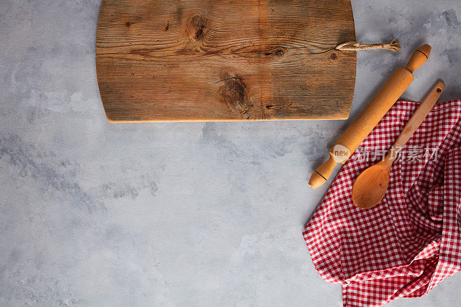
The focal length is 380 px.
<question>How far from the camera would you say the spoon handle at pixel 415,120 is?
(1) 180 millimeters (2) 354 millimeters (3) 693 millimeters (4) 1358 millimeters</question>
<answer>(3)</answer>
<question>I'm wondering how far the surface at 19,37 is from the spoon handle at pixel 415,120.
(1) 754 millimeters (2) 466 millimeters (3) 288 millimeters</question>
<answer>(1)</answer>
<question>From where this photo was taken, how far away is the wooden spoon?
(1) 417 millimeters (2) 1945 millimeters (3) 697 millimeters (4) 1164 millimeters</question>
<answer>(3)</answer>
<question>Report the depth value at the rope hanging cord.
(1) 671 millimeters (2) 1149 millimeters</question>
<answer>(1)</answer>
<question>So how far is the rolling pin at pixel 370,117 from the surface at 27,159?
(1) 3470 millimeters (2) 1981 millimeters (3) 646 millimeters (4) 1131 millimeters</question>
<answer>(3)</answer>
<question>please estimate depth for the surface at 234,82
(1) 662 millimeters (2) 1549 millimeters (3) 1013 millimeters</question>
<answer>(1)</answer>
